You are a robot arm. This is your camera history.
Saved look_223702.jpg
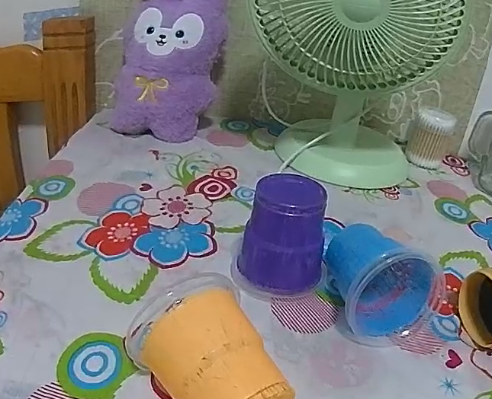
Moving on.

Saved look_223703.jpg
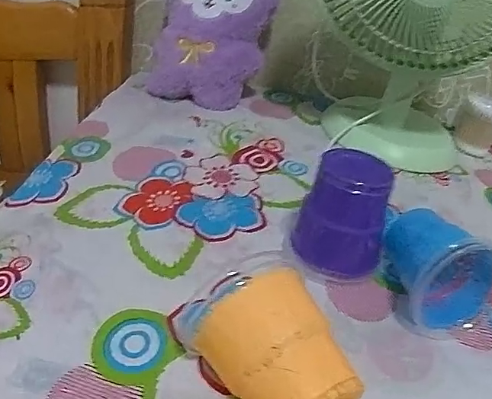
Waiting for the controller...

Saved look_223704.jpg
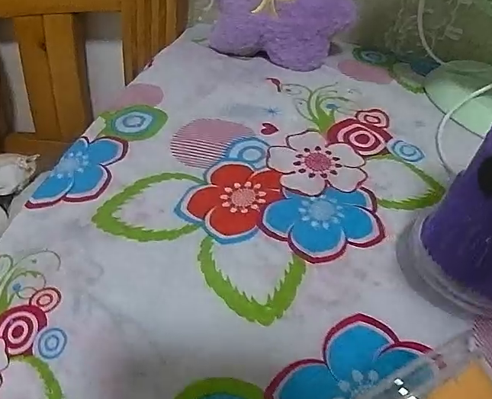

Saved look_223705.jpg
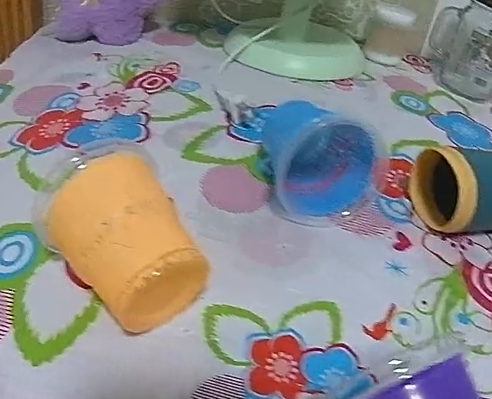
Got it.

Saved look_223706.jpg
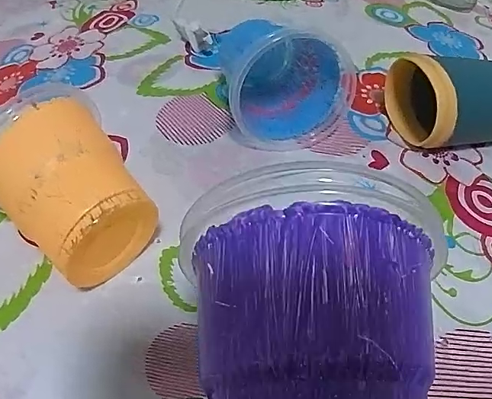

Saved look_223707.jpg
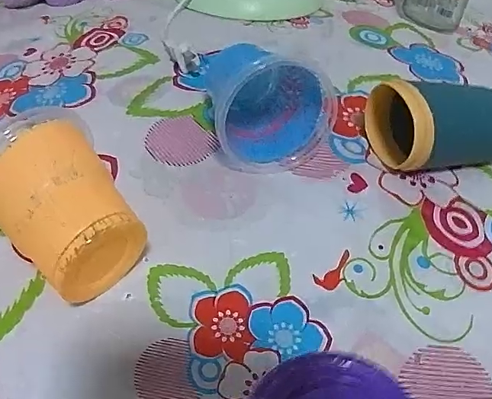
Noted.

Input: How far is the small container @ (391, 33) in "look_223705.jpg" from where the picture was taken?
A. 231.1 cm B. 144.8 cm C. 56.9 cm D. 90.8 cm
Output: C.
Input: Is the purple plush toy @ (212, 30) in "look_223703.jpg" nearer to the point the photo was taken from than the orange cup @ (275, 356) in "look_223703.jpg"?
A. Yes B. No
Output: B.
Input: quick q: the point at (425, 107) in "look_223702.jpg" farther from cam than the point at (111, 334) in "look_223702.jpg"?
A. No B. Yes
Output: B.
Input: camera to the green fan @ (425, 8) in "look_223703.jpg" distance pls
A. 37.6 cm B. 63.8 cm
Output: A.
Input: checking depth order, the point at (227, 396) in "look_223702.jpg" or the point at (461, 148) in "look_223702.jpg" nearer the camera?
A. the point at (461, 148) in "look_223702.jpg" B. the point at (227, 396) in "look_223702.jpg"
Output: B.
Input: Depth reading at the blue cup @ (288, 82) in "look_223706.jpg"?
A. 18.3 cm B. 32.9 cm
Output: B.
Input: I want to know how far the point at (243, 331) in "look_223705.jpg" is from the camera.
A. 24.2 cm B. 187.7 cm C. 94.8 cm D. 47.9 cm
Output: A.
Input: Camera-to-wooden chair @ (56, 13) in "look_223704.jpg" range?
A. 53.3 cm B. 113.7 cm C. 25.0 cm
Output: A.
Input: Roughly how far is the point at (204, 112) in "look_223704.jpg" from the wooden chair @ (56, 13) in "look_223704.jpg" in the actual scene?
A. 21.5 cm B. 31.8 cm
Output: B.
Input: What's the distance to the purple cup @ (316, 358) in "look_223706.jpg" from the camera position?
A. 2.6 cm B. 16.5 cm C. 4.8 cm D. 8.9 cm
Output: D.
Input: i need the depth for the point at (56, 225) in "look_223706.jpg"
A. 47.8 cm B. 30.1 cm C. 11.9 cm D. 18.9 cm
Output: D.
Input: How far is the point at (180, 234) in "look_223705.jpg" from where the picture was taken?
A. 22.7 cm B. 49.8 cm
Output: A.
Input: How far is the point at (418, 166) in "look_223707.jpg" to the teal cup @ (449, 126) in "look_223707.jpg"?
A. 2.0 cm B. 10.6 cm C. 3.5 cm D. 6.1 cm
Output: C.
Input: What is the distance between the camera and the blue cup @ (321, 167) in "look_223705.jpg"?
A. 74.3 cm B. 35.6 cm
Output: B.
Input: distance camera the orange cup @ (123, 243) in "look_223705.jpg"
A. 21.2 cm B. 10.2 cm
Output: A.
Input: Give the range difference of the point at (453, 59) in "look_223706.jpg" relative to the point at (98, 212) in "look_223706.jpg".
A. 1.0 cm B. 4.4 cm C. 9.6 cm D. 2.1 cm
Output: C.
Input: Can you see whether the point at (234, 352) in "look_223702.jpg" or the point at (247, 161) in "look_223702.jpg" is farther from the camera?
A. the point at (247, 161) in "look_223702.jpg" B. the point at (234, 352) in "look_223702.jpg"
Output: A.
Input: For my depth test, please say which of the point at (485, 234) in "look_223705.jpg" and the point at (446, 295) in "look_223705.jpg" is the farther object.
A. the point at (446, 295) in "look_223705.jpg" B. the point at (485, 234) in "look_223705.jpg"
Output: B.
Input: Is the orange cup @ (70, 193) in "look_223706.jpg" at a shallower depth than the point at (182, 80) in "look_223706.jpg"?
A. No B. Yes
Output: B.
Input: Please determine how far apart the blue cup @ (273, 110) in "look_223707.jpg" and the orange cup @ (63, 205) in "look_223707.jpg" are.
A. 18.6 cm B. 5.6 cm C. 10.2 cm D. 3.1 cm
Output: A.
